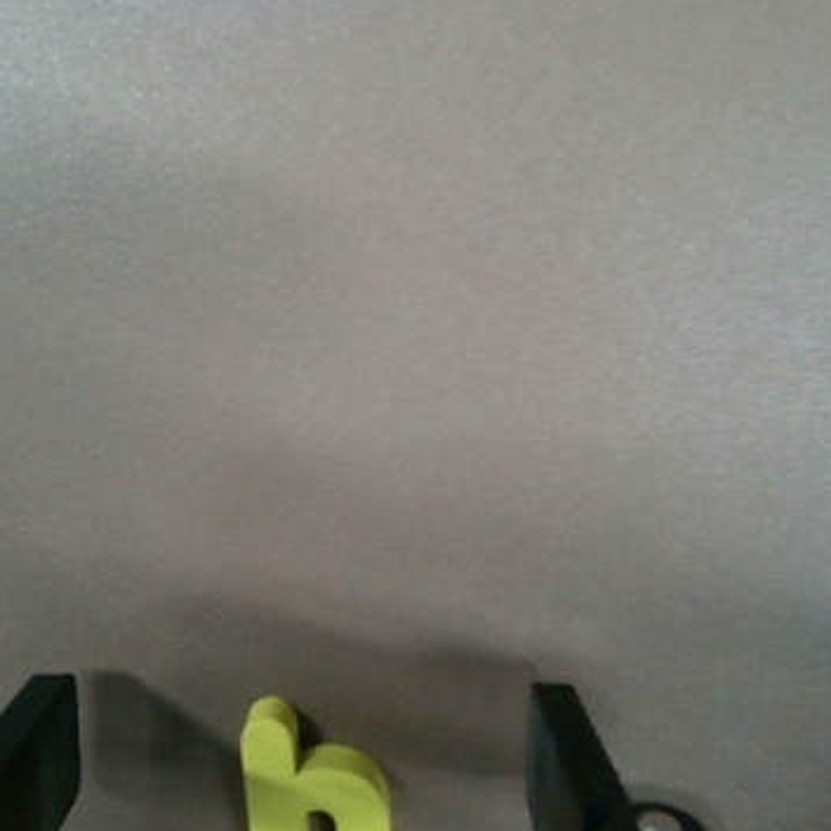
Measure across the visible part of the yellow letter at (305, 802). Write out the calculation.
Actual span ≈ 2.4 cm
Opposite edges: (247, 807), (390, 796)
Span in the image = √((390 − 247)² + (807 − 796)²) = 143 px
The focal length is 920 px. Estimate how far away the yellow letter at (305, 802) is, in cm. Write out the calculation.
Depth = focal length × actual span ÷ span in the image = 920 × 2.4 ÷ 143 = 15.4 cm
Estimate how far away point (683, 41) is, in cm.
14.1
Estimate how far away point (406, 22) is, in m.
0.143
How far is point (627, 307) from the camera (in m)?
0.146
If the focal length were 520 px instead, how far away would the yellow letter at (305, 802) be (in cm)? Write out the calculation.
Depth = focal length × actual span ÷ span in the image = 520 × 2.4 ÷ 143 = 8.7 cm
